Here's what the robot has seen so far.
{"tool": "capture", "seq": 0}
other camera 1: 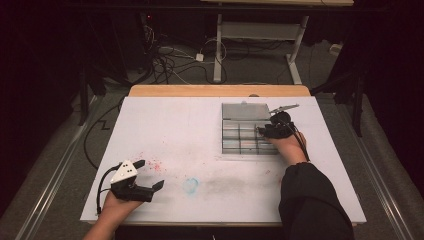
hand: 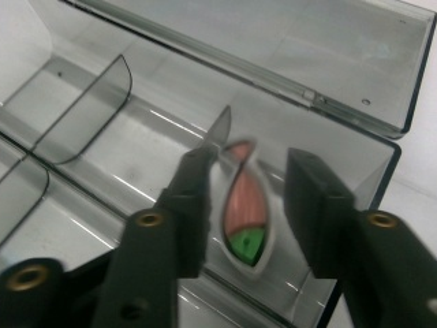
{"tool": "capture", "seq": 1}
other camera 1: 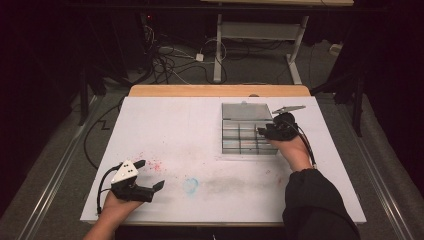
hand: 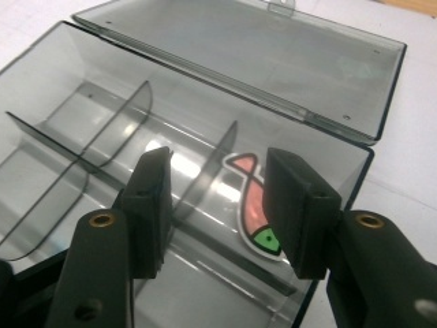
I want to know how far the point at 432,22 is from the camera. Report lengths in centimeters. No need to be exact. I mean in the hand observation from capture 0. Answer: 17
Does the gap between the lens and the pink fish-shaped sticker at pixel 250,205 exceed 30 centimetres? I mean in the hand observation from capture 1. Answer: no
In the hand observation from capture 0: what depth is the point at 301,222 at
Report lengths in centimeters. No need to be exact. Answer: 8
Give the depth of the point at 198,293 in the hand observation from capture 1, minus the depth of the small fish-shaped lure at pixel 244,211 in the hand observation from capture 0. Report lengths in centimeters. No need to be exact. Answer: 5
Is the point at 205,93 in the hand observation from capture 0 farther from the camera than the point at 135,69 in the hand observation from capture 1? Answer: no
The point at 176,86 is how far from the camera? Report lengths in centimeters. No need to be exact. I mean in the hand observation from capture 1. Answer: 19
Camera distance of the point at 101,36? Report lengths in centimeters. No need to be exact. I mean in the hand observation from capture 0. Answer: 16
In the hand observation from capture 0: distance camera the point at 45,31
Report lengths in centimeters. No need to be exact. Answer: 16
